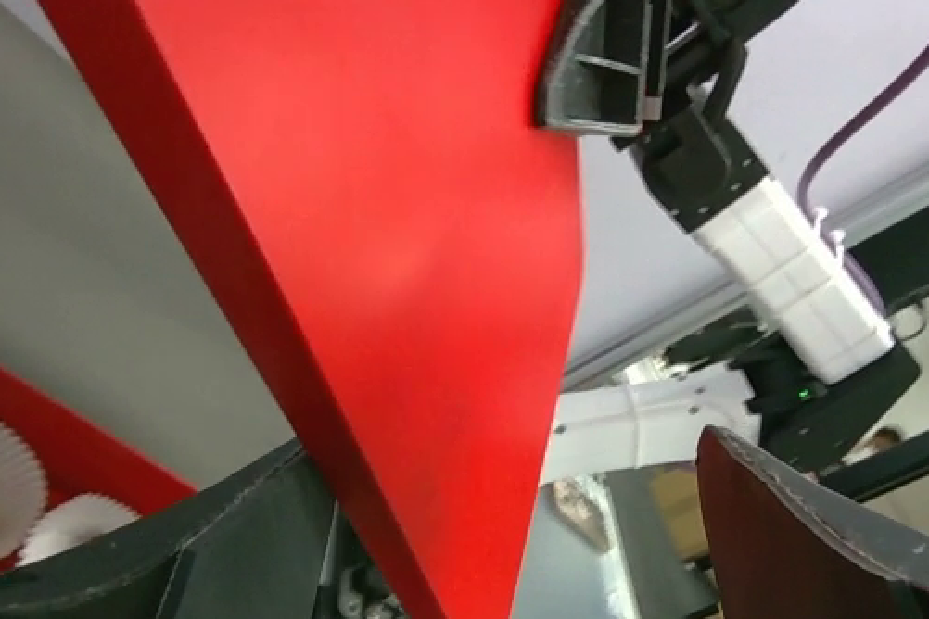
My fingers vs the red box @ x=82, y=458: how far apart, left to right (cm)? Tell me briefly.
About 22.4 centimeters left, I think.
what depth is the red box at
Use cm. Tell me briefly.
That's 37.3 centimeters.
